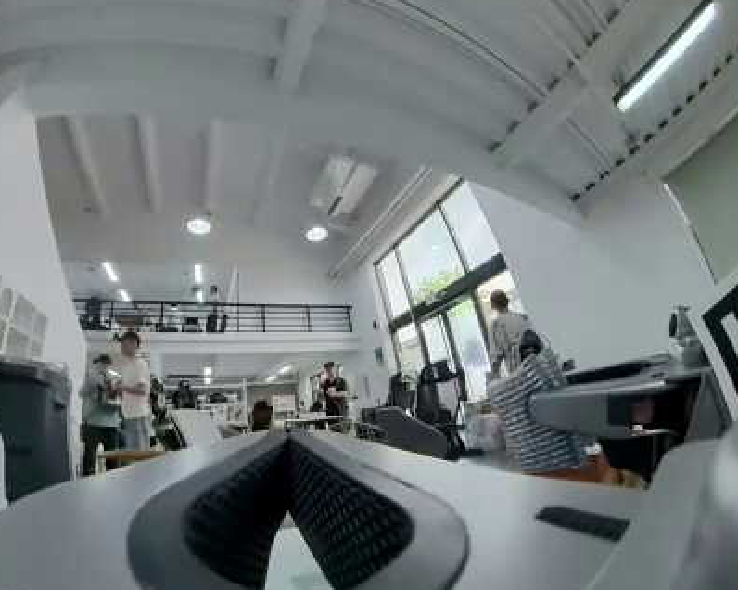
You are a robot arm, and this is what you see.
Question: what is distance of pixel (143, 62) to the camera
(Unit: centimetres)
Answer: Approx. 82.4 centimeters.

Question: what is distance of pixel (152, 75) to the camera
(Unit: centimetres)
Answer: Approx. 86.2 centimeters.

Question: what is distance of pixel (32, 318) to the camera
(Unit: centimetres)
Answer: Approx. 138.9 centimeters.

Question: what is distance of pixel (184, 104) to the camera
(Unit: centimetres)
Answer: Approx. 101.7 centimeters.

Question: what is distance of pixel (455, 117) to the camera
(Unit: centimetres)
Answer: Approx. 187.2 centimeters.

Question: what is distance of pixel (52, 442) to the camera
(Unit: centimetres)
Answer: Approx. 51.8 centimeters.

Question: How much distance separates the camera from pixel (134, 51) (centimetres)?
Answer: Approx. 78.6 centimeters.

